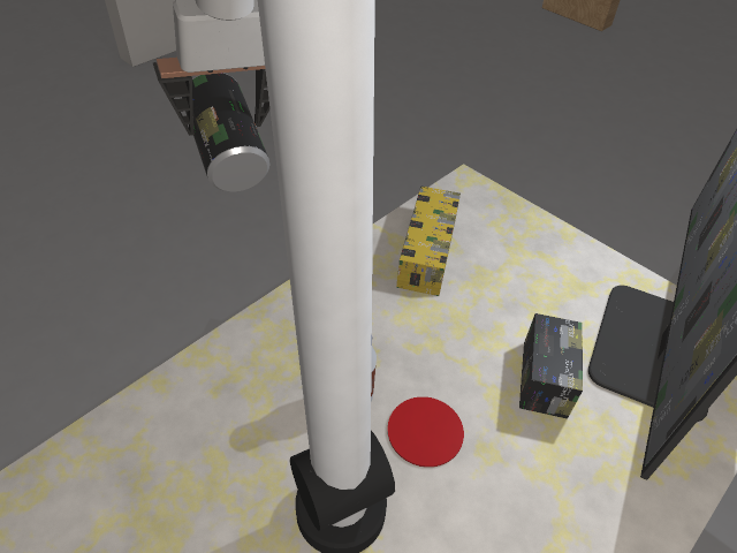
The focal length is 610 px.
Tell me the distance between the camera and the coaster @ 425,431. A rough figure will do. 0.84 metres
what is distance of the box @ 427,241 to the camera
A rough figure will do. 1.00 metres
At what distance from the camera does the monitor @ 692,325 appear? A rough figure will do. 0.75 metres
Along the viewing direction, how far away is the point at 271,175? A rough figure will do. 2.20 metres
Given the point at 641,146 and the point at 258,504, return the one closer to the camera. The point at 258,504
